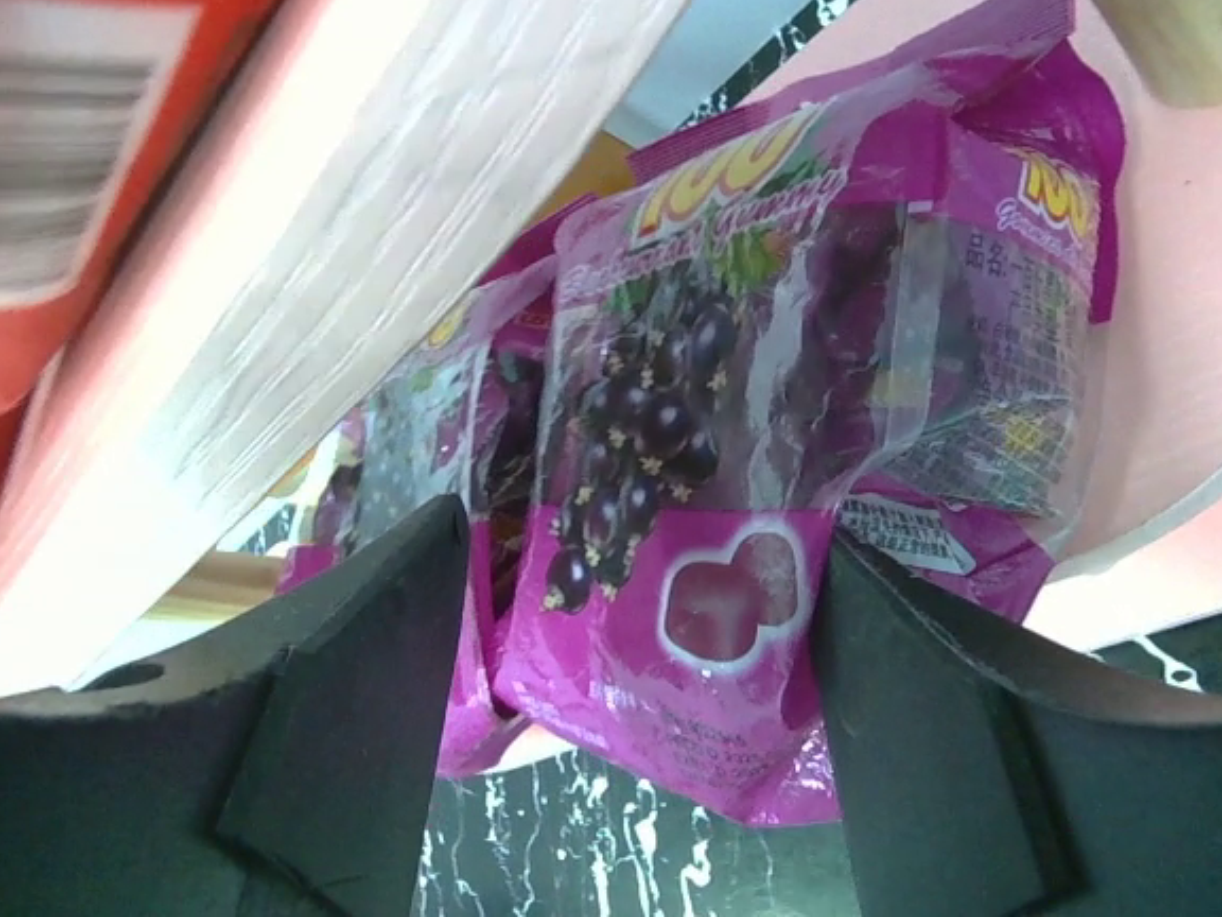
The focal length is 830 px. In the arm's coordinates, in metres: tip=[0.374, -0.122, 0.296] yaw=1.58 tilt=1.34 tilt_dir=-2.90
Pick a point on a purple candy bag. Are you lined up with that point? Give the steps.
Purple candy bag: pixel (754, 355)
Spot straight below the gripper: (622, 525)
Error right in the picture ≈ 0.030 m
Error up in the picture ≈ 0.024 m
Picture right, in the arm's axes = (cos(yaw), sin(yaw)) = (cos(1.58), sin(1.58)) = (-0.009, 1.000)
Picture up, in the arm's axes = (-sin(yaw), cos(yaw)) = (-1.000, -0.009)
Move = error right × picture right + error up × picture up = 0.030 × (-0.009, 1.000) + 0.024 × (-1.000, -0.009) = (-0.024, 0.030) m
Goal = tip + move = (0.374, -0.122) + (-0.024, 0.030) = (0.350, -0.092) m
Distance to move = √((-0.024)² + 0.030²) = 0.038 m
Lined up (within 0.02 m)? 0.038 ≥ 0.02, so no
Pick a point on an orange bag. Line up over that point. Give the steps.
Orange bag: pixel (102, 13)
Spot straight below the gripper: (622, 525)
Error right in the picture ≈ 0.042 m (measured in the arm's xy plane; from this camera angle, the point appears left of the landing spot)
Error up in the picture ≈ 0.016 m
Picture right, in the arm's axes = (cos(yaw), sin(yaw)) = (cos(1.58), sin(1.58)) = (-0.009, 1.000)
Picture up, in the arm's axes = (-sin(yaw), cos(yaw)) = (-1.000, -0.009)
Move = error right × picture right + error up × picture up = 0.042 × (-0.009, 1.000) + 0.016 × (-1.000, -0.009) = (-0.016, 0.042) m
Goal = tip + move = (0.374, -0.122) + (-0.016, 0.042) = (0.358, -0.080) m
Distance to move = √((-0.016)² + 0.042²) = 0.045 m
Lined up before moving (within 0.02 m)? 0.045 ≥ 0.02, so no
